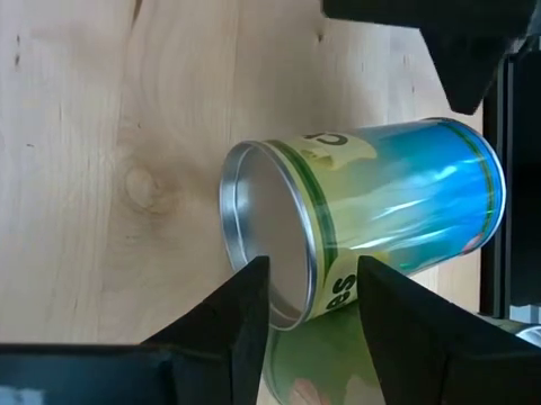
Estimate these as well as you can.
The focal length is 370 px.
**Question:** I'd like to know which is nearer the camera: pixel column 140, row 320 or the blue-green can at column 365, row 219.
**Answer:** The blue-green can at column 365, row 219 is closest.

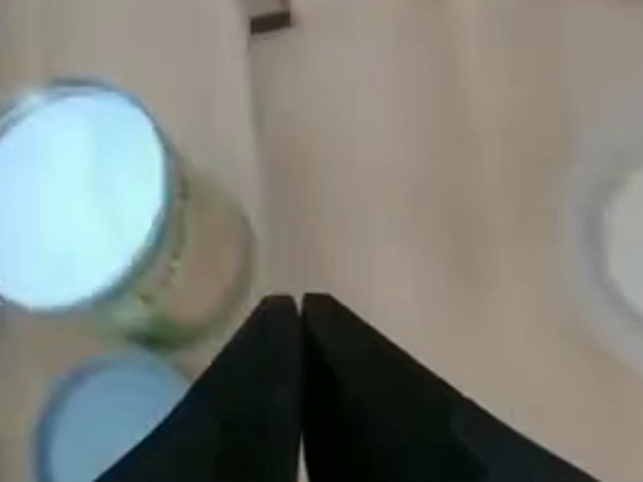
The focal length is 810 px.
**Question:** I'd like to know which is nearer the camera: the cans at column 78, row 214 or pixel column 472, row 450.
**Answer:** Pixel column 472, row 450 is closest.

